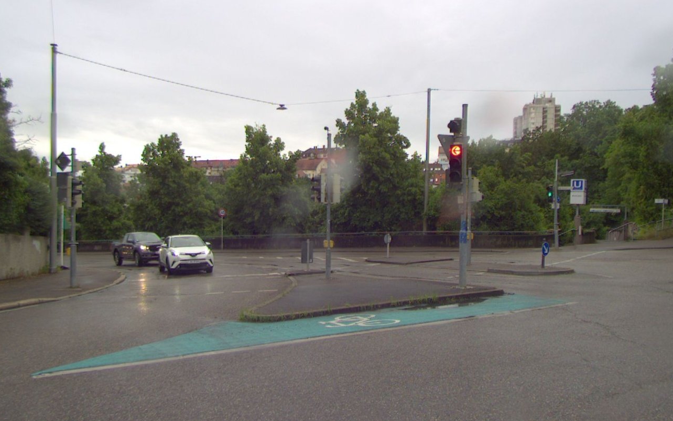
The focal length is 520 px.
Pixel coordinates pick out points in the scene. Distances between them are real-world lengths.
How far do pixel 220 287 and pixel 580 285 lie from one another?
340 inches

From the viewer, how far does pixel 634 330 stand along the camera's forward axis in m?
7.39

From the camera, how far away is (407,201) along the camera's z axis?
33275 millimetres

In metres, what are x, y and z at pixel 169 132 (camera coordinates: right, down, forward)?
(-14.68, -6.56, 44.38)

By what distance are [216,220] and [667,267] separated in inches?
1295

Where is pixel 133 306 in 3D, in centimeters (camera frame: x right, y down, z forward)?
(-405, 184, 1003)

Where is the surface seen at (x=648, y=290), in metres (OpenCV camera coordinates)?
(6.53, 1.61, 11.32)

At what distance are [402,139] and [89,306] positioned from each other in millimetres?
27331

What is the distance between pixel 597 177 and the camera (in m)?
76.8

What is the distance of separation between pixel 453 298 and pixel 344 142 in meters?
25.6

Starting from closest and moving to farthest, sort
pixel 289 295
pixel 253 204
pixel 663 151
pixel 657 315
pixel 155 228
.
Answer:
1. pixel 657 315
2. pixel 289 295
3. pixel 663 151
4. pixel 253 204
5. pixel 155 228

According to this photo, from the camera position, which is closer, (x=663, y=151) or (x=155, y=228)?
(x=663, y=151)

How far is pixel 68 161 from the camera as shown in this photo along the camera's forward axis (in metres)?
14.5

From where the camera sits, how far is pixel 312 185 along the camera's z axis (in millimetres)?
15764

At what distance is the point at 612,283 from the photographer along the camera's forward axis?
40.3 feet

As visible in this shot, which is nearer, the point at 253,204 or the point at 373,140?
the point at 373,140

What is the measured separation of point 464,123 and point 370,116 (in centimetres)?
2403

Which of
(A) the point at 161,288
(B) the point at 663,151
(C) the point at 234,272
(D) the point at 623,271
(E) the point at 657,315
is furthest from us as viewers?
(B) the point at 663,151

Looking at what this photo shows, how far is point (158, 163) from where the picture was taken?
138ft

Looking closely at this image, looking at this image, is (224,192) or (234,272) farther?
(224,192)

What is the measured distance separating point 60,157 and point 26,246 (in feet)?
17.4

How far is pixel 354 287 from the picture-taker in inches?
453

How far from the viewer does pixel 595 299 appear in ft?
33.0
